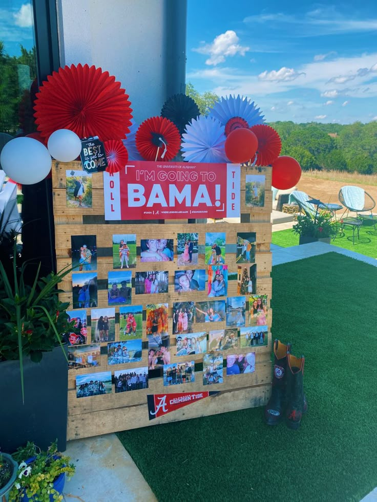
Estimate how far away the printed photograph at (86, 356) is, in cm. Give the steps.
Edge pixels: (67, 356), (100, 356)
Real size: about 16.5 cm
Size in pixels = 100 - 67 = 33 px
Focal length: about 380 px
Distance from the camera = focal length * real size / size in pixels = 380 * 16.5 / 33 = 190.0 cm
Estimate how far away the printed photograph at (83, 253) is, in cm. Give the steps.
Edge pixels: (83, 235), (83, 270)
Real size: about 17.2 cm
Size in pixels = 270 - 235 = 35 px
Distance from the camera = focal length * real size / size in pixels = 380 * 17.2 / 35 = 186.7 cm
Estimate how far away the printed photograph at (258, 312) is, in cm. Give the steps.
Edge pixels: (258, 295), (258, 325)
Real size: about 17.5 cm
Size in pixels = 325 - 295 = 30 px
Distance from the camera = focal length * real size / size in pixels = 380 * 17.5 / 30 = 221.7 cm
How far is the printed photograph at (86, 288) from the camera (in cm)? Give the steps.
Edge pixels: (84, 272), (84, 308)
Real size: about 17.6 cm
Size in pixels = 308 - 272 = 36 px
Distance from the camera = focal length * real size / size in pixels = 380 * 17.6 / 36 = 185.8 cm
